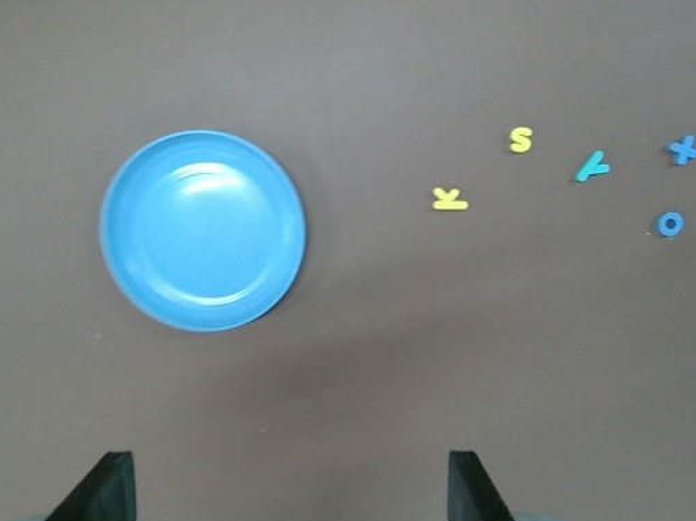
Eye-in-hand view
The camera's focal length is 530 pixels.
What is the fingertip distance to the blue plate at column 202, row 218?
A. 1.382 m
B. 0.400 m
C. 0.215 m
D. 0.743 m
B

